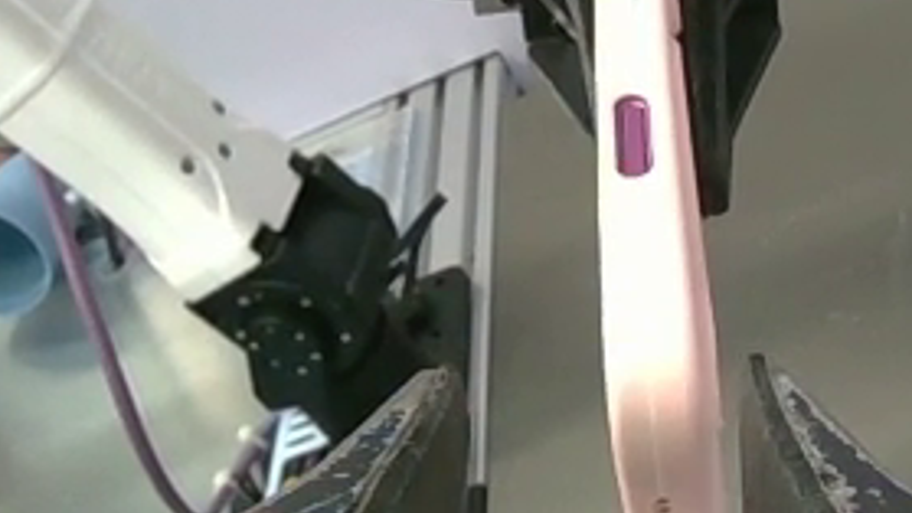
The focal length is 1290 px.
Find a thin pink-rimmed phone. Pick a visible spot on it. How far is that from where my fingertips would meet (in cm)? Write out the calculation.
Where the fingertips would meet: pixel (605, 397), depth ≈ 14.9 cm
Thin pink-rimmed phone: pixel (655, 276), depth ≈ 16.5 cm
Forward = object depth − fingertip depth = 16.5 − 14.9 = 1.6 cm
Right of the fingertips ≈ 0.6 cm
Down from the fingertips ≈ -1.3 cm
Distance = √(forward² + right² + down²) = √(1.6² + 0.6² + (-1.3)²) = 2.1 cm
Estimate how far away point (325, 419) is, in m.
0.597
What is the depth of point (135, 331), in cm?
82.8
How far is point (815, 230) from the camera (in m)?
0.622
